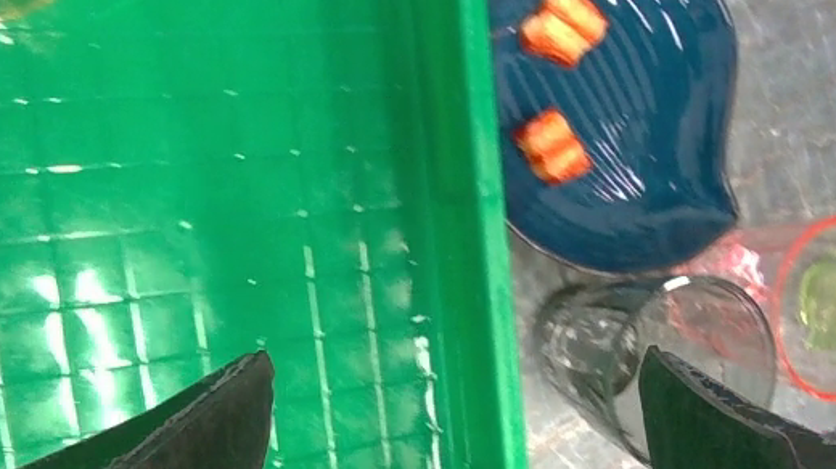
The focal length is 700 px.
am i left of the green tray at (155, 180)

no

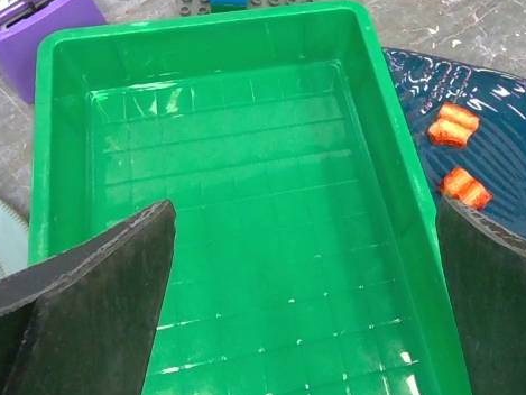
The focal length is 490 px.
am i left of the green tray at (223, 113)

no

